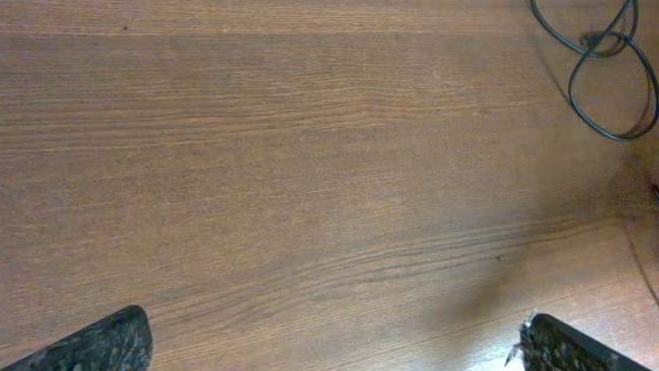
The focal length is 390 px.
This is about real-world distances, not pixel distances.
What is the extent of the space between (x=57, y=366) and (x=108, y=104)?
336mm

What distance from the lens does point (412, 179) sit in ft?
1.406

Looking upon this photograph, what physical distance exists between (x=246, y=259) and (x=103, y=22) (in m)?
0.248

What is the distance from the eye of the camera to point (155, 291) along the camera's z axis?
0.337m

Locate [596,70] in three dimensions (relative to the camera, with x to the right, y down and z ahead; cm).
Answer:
(38.6, -16.5, 54.7)

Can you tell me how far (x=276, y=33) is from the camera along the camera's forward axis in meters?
0.407

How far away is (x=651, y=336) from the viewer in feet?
1.649

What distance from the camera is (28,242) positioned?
31.7cm

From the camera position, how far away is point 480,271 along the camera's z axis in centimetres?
43.7

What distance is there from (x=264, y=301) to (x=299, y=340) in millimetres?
50

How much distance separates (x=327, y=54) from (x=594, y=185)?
39.6 cm

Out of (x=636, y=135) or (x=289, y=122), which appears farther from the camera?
(x=636, y=135)

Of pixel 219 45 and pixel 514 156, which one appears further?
pixel 514 156

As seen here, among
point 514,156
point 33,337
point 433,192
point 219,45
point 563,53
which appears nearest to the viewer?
point 33,337

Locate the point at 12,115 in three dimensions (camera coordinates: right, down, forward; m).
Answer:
(-0.257, -0.057, 0.327)

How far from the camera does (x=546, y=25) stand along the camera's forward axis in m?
0.528

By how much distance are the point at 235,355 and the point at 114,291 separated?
0.380ft

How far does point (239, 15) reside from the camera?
0.398m

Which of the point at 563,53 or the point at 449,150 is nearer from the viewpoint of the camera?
the point at 449,150

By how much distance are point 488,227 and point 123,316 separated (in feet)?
1.412

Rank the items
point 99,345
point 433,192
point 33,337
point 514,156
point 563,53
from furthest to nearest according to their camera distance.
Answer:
point 563,53 → point 514,156 → point 433,192 → point 33,337 → point 99,345

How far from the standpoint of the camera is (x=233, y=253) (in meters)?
0.361

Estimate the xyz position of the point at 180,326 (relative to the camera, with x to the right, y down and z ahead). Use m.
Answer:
(-0.128, 0.121, 0.339)
